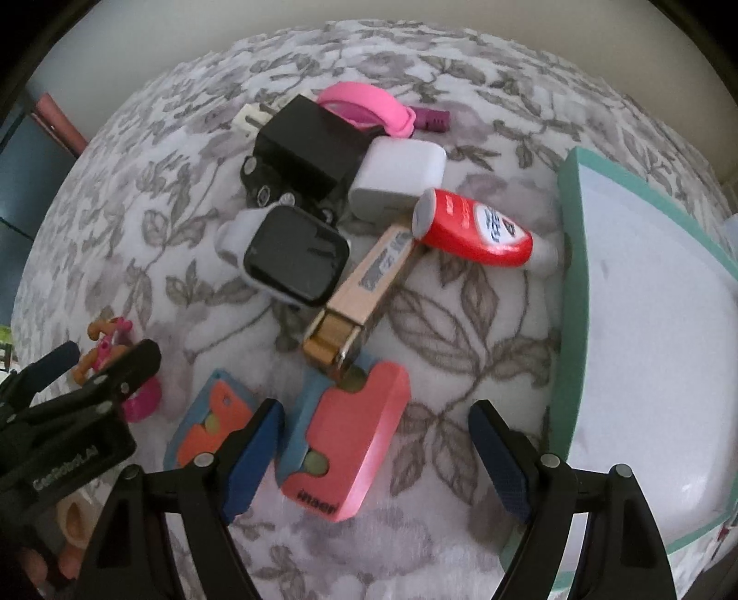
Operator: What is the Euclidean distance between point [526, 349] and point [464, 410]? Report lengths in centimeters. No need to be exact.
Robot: 4 cm
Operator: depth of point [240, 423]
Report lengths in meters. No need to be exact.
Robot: 0.11 m
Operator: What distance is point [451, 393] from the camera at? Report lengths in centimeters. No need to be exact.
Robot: 12 cm
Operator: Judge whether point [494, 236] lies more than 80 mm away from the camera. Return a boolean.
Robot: true
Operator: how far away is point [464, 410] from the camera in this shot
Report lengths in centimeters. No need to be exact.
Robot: 12 cm
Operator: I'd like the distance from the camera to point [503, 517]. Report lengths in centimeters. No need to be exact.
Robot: 10 cm
